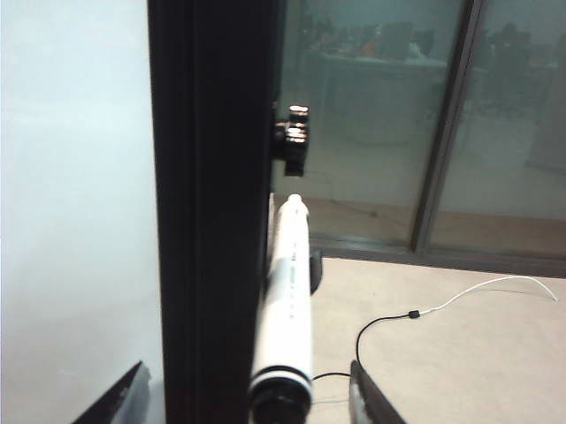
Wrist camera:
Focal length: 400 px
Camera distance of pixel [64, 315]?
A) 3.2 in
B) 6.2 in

B) 6.2 in

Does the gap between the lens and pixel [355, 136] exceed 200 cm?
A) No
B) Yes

A) No

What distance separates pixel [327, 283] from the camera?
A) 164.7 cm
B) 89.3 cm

A) 164.7 cm

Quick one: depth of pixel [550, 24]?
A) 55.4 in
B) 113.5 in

A) 55.4 in

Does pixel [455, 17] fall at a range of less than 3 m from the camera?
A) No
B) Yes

B) Yes

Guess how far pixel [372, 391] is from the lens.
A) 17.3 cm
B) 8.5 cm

B) 8.5 cm

